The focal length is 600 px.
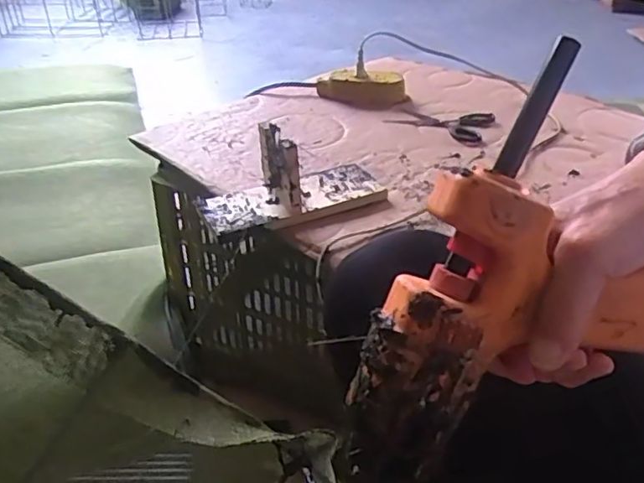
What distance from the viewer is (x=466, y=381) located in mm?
269

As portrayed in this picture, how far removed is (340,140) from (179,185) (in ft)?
0.738

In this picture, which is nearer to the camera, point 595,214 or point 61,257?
point 595,214

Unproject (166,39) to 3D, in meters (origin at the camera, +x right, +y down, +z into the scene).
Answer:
(-0.606, -0.786, 2.359)

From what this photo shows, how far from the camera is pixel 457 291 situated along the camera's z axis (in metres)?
0.263

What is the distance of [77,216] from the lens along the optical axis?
47.35 inches

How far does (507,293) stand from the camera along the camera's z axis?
261 mm

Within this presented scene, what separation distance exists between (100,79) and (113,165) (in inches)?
25.79

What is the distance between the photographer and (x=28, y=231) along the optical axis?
3.798 feet

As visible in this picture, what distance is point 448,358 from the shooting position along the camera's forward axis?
258 mm

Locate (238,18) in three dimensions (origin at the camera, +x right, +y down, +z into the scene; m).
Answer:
(-0.372, -0.993, 2.693)

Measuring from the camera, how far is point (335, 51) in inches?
91.80

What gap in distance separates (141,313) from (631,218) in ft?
2.455

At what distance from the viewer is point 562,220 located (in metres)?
0.278

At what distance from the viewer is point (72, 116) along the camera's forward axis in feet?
5.356

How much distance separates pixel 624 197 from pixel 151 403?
267mm

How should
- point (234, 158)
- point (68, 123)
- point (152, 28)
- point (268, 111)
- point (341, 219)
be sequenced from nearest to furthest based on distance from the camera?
point (341, 219)
point (234, 158)
point (268, 111)
point (68, 123)
point (152, 28)

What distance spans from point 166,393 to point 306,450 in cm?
9.2

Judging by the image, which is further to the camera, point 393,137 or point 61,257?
point 61,257

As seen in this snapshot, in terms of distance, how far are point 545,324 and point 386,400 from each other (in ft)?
0.255

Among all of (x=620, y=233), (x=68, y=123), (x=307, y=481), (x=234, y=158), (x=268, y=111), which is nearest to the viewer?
(x=620, y=233)

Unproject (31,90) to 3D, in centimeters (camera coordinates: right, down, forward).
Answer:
(-83.4, -43.5, 174.7)

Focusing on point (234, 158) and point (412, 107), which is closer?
point (234, 158)
